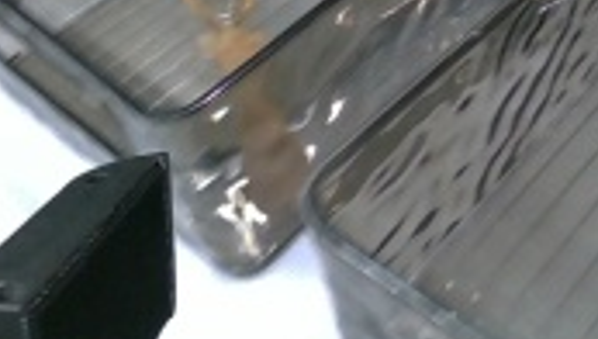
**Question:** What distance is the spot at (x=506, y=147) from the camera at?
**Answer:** Estimated at 22.5 cm.

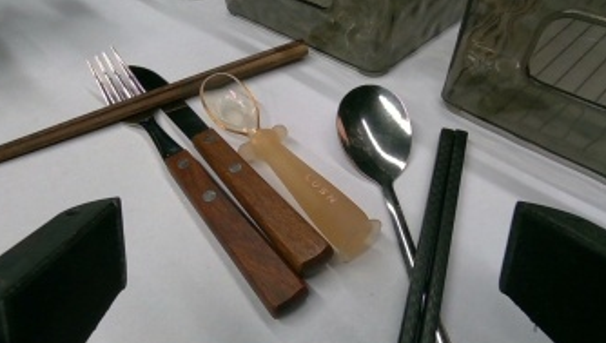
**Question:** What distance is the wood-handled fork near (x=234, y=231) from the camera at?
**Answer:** Estimated at 15.7 cm.

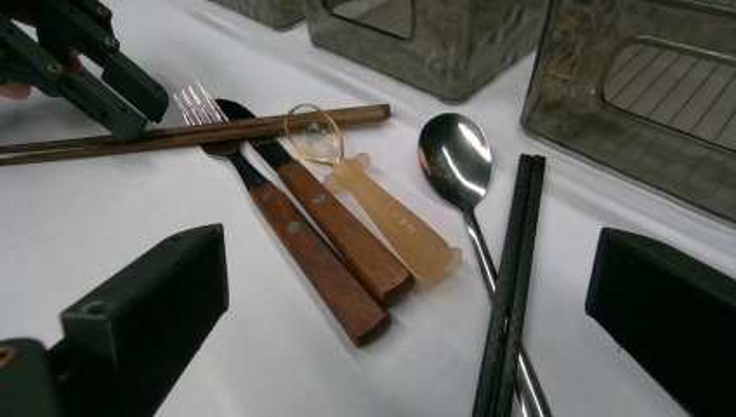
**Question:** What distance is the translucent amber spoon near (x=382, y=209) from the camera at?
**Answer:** Estimated at 16.8 cm.

